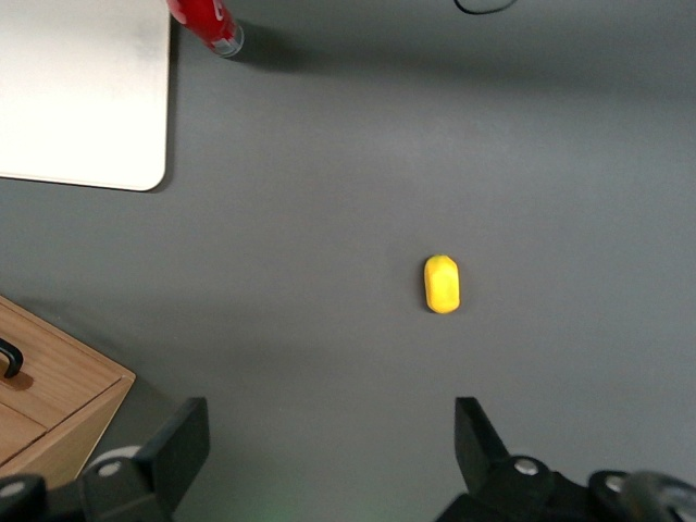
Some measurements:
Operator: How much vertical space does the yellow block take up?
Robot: 1.8 in
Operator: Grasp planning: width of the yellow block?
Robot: 1.7 in
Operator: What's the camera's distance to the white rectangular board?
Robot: 22.1 in
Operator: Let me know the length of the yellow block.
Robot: 3.1 in
